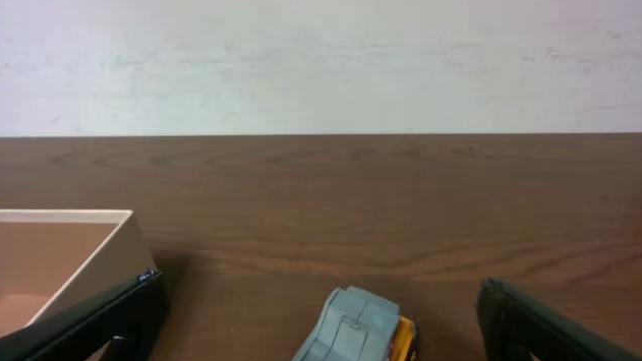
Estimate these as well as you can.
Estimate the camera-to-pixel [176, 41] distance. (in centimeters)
Approx. 55 centimeters
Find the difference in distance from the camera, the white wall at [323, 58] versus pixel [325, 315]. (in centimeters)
Approx. 35 centimeters
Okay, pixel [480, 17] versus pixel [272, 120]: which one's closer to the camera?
Pixel [480, 17]
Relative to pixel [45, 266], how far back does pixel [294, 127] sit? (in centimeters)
Approx. 32 centimeters
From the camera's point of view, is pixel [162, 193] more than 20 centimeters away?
Yes
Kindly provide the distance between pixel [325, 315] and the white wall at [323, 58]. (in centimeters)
Approx. 45 centimeters
